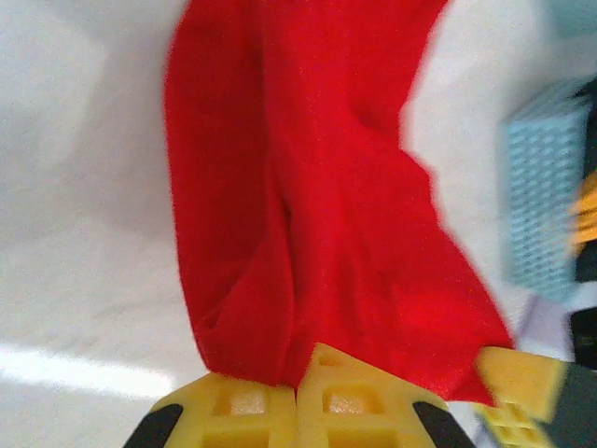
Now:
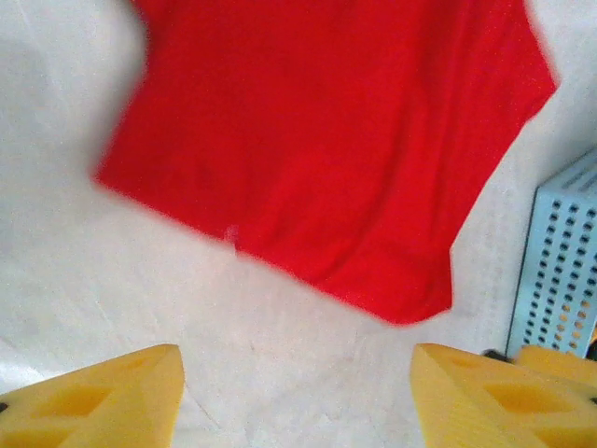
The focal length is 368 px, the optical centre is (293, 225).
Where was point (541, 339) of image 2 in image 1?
[526, 255]
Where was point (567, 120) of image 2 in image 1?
[517, 63]
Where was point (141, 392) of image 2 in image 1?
on the gripper
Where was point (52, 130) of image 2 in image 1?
[144, 104]
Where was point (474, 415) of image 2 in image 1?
on the gripper
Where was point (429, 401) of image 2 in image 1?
on the gripper
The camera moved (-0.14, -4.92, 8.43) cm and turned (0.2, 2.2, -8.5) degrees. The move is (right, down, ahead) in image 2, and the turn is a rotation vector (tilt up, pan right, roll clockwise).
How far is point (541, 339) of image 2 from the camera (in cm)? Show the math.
Match in image 1: (526, 255)
Lens distortion: small
Without the rotation = (526, 255) rotated by (-0.2, -2.2, 8.5) degrees = (500, 288)
Shift in y = 288 − 339 = -51 px
Pixels from centre = 288 − 225 = 63 px
Depth = (focal length × move down − pixels from centre × move ahead) ÷ shift = (368 × (-4.92) − 63 × 8.43) ÷ (-51) = (-1810.56 − 531.09) ÷ (-51) = -2341.65 ÷ (-51) = 45.9 cm
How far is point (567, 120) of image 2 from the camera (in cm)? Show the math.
Match in image 1: (517, 63)
Lens distortion: small
Without the rotation = (517, 63) rotated by (-0.2, -2.2, 8.5) degrees = (518, 101)
Shift in x = 518 − 567 = -49 px
Pixels from centre = 518 − 293 = 225 px
Depth = (focal length × move right − pixels from centre × move ahead) ÷ shift = (368 × (-0.14) − 225 × 8.43) ÷ (-49) = (-51.52 − 1896.75) ÷ (-49) = -1948.27 ÷ (-49) = 39.8 cm
